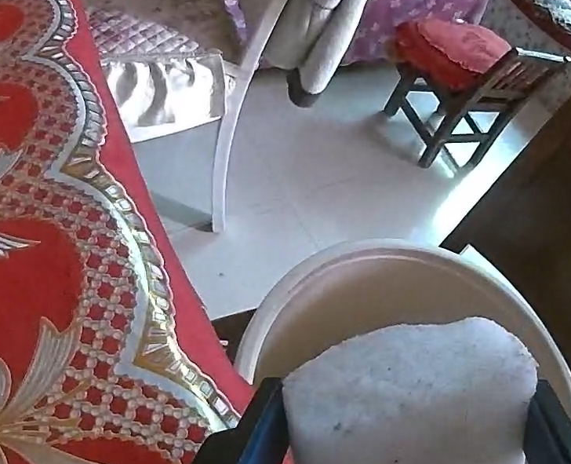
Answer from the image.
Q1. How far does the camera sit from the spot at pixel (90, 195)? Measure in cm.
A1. 22.2 centimeters.

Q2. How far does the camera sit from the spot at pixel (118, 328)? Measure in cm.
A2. 18.8 centimeters.

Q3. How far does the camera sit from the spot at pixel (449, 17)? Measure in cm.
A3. 164.2 centimeters.

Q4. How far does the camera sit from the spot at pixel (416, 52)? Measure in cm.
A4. 131.8 centimeters.

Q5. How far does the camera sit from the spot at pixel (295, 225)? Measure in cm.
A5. 123.6 centimeters.

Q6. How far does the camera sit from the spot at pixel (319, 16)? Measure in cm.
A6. 70.5 centimeters.

